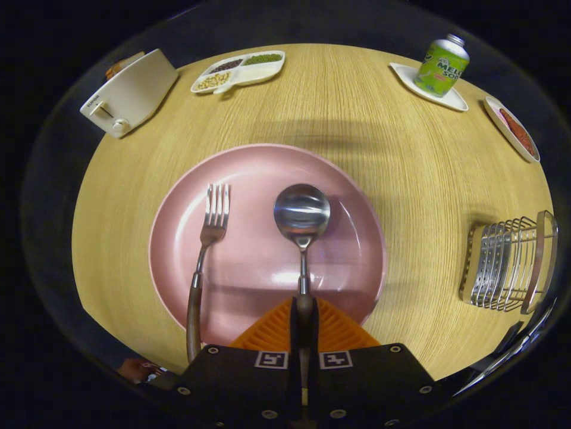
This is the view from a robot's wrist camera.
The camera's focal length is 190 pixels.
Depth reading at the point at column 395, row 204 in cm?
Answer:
16.4
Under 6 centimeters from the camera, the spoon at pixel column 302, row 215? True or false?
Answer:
False.
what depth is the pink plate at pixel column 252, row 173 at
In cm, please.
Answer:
18.1
